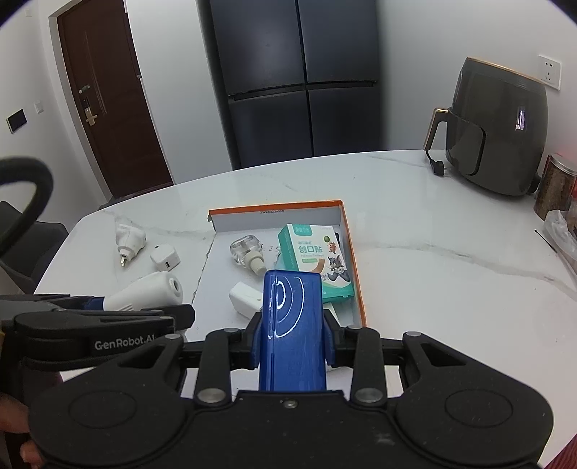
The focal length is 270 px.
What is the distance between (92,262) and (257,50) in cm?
115.9

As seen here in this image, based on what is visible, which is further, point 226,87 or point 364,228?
point 226,87

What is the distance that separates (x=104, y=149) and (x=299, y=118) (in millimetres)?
1898

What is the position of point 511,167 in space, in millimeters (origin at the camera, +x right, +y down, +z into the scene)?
(479, -186, 415)

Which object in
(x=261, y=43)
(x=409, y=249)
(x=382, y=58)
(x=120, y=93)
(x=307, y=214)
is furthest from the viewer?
(x=120, y=93)

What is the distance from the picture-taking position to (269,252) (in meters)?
0.423

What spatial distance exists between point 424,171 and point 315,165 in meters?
0.273

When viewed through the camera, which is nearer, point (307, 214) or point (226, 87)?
point (307, 214)

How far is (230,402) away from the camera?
0.055 meters

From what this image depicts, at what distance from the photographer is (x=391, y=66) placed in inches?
42.09

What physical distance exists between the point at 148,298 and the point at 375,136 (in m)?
1.533

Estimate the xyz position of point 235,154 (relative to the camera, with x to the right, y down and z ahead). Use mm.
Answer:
(-303, -542, 1390)

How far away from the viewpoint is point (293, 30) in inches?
37.83

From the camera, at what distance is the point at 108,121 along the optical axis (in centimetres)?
175.5

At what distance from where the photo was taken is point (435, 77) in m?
0.797

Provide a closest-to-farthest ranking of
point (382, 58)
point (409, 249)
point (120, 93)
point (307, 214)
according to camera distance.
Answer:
point (409, 249) < point (307, 214) < point (382, 58) < point (120, 93)

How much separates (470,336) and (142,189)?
2.700 m

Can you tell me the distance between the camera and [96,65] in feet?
4.543

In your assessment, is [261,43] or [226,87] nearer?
[261,43]

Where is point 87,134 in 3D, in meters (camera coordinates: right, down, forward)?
(-1.864, -1.094, 1.768)

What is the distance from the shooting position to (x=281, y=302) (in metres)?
0.125

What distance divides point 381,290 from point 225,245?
0.264 m

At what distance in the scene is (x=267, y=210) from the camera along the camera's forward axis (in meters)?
0.444
